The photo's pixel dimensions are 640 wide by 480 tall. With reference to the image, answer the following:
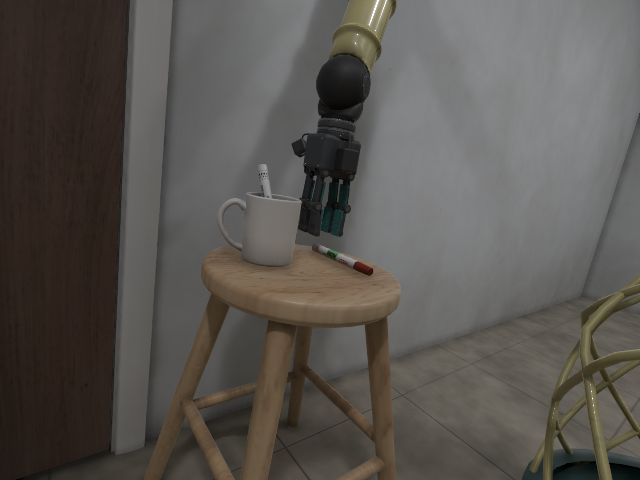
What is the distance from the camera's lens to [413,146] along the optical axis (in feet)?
3.194

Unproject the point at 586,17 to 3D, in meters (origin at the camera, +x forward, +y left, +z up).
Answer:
(1.434, -1.121, 0.936)

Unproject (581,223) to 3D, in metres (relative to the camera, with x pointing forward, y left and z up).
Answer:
(2.087, -1.601, 0.101)

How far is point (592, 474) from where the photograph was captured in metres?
0.501

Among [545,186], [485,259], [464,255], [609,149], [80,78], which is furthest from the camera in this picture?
[609,149]

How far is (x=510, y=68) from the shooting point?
3.866ft

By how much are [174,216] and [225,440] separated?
0.489 m

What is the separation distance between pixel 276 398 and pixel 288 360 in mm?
44

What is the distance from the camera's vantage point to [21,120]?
46.9 centimetres

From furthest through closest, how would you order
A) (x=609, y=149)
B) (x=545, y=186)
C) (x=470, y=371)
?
1. (x=609, y=149)
2. (x=545, y=186)
3. (x=470, y=371)

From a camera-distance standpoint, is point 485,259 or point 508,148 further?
point 485,259

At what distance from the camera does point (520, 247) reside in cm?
161.4

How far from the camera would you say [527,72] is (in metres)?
1.254

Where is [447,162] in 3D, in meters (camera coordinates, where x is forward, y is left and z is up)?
(1.092, -0.408, 0.248)

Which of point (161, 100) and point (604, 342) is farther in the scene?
point (604, 342)

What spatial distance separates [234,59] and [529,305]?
6.410ft

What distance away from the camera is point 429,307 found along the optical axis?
4.090 feet

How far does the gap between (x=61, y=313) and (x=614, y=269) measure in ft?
9.969

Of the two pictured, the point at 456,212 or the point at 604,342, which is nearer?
the point at 456,212

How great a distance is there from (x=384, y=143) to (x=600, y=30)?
146.3cm

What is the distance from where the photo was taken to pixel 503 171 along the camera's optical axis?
1.330m

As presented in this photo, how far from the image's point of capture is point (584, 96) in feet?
5.345

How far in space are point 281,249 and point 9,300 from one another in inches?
16.52
